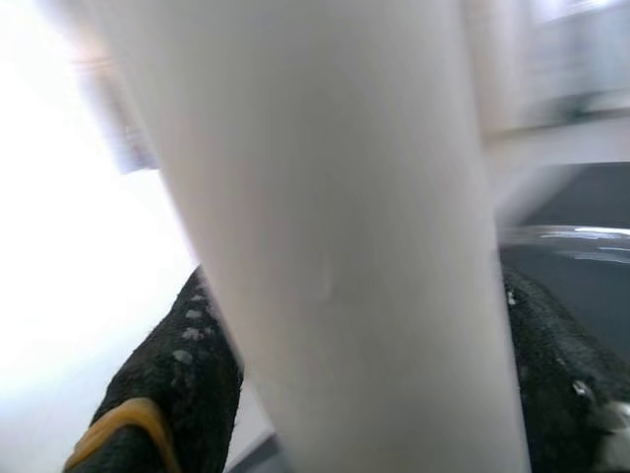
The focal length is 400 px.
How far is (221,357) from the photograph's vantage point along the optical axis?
0.208 ft

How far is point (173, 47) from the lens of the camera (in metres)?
0.059

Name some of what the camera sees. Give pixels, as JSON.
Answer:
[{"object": "leg", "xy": [325, 228]}]

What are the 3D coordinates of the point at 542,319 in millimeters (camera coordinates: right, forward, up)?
(36, 63, -15)

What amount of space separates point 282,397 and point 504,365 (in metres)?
0.035

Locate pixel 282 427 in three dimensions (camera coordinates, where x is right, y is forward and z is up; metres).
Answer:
(-0.005, 0.066, -0.033)

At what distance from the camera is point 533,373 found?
0.061 meters

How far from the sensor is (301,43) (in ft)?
0.180

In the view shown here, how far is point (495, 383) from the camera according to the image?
0.060 metres

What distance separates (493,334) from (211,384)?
4.4 cm

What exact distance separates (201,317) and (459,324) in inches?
1.57

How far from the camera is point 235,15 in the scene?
5.5cm

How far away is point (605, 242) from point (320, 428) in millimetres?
403

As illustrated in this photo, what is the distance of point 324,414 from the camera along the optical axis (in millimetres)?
59

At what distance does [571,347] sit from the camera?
0.193ft
